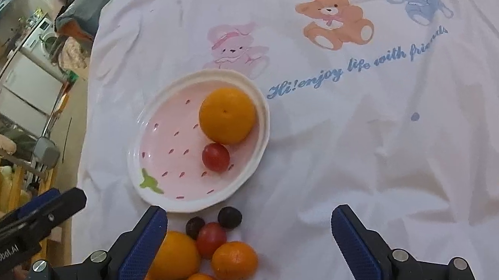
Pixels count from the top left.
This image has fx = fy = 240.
The real width of the orange at (227, 113) is roughly 6 cm.
The orange at (227, 113) lies at a distance from the white cartoon-print sheet at (405, 64) of about 22 cm.
Relative to the camera, the small black round fruit at (230, 217) sits at a depth of 23 cm.
